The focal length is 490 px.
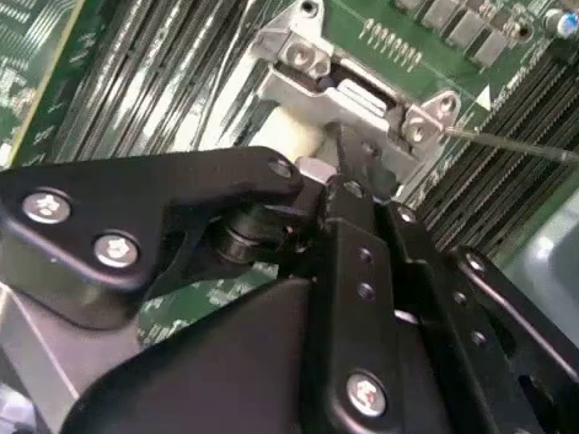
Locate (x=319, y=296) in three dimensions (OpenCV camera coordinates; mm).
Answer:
(5, 13, 82)

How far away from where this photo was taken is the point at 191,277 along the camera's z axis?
0.345 feet

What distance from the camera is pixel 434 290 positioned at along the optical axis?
9.4cm

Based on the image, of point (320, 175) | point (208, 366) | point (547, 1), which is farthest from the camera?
point (547, 1)

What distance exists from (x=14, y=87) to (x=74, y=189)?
0.12m

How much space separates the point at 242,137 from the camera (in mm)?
177

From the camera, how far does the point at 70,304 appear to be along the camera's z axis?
0.07m

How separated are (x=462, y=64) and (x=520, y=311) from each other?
9.6cm

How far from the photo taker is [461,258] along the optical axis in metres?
0.12

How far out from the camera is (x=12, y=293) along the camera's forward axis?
0.07 metres

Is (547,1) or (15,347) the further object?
(547,1)

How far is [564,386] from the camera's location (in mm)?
95

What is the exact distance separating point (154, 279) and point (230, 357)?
16mm

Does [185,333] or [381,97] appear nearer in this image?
[185,333]

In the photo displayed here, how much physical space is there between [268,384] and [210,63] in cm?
12.7

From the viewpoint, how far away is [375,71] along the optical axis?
166 millimetres

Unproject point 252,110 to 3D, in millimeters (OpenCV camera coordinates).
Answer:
(-13, -38, 171)

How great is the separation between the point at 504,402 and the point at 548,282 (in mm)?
118

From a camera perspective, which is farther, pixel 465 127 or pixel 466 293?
pixel 465 127

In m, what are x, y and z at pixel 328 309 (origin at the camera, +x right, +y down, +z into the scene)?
(0.006, 0.014, 0.075)

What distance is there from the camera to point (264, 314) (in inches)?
3.07

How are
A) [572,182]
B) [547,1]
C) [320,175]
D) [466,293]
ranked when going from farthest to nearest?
1. [572,182]
2. [547,1]
3. [320,175]
4. [466,293]
